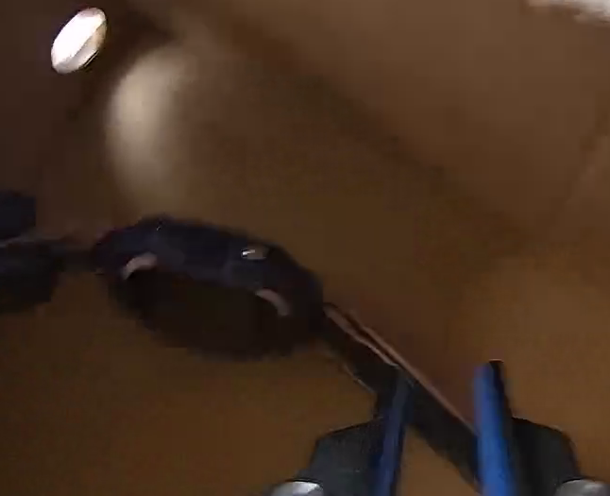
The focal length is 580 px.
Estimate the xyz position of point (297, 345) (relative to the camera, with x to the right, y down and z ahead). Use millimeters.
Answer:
(-3, 29, 171)

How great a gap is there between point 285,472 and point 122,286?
7.3 centimetres

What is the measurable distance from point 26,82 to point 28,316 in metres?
0.086

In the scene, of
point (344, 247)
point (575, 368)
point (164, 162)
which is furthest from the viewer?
point (164, 162)

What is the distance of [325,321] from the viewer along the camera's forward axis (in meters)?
0.161

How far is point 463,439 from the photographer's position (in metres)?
0.140

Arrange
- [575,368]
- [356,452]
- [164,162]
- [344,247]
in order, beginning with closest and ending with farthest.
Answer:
[356,452] < [575,368] < [344,247] < [164,162]

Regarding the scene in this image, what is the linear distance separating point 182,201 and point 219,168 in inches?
0.67

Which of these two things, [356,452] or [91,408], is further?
[91,408]

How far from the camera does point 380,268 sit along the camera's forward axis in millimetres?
172

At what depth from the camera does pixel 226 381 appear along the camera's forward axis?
0.593 ft

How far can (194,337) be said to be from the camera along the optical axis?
0.173 metres

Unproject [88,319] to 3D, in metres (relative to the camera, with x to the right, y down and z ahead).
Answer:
(-0.080, 0.025, 0.200)

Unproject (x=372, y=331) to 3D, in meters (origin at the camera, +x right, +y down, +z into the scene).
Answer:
(0.019, 0.024, 0.165)

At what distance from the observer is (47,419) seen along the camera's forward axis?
19.9 centimetres

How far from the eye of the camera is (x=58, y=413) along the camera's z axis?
0.650 feet

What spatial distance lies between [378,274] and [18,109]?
144 mm

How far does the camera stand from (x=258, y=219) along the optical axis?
186 mm

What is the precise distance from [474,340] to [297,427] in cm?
6.0

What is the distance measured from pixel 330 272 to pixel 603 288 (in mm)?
81

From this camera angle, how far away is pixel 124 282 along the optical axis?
0.158 m

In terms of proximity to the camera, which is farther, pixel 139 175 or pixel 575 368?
pixel 139 175

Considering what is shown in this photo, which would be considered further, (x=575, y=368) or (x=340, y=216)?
(x=340, y=216)
